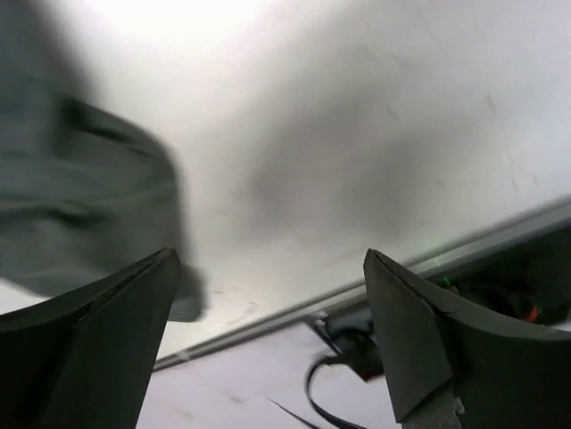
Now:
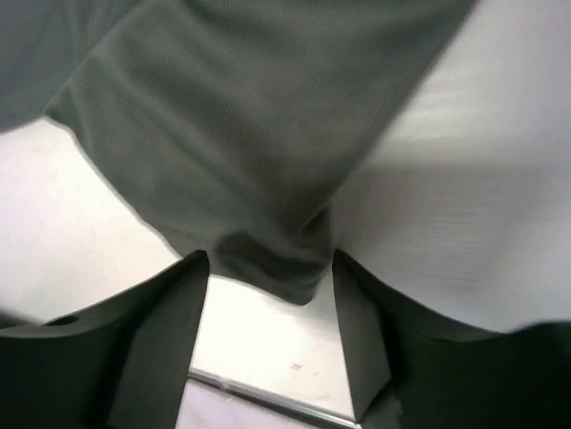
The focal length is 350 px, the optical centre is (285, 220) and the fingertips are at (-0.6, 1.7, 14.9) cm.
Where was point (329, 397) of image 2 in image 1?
[257, 305]
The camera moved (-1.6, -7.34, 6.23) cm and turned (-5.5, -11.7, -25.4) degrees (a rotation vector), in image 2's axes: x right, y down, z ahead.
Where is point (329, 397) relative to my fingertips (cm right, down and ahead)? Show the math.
Same point in image 1: (257, 305)
Lens distortion: small
Without the rotation = (257, 305) rotated by (5.5, 11.7, 25.4) degrees = (300, 267)
Parallax in y = 267 - 397 = -130 px
Pixels from centre = 267 - 220 = 47 px
Depth = (focal length * move down - pixels from centre * move ahead) / parallax = (350 * (-7.34) - 47 * 6.23) / (-130) = (-2569 - 292.81) / (-130) = -2861.81 / (-130) = 22.0 cm
Right of the camera = (x - centre x) * depth / focal length = (329 - 285) * 22.0 / 350 = 2.8 cm
Down from the camera = (y - centre y) * depth / focal length = (397 - 220) * 22.0 / 350 = 11.1 cm
From the fingertips = (right, down, depth) - fingertips = (2.8, 11.1, 22.0) - (-0.6, 1.7, 14.9) = (3.4, 9.4, 7.1) cm
Between the fingers? no
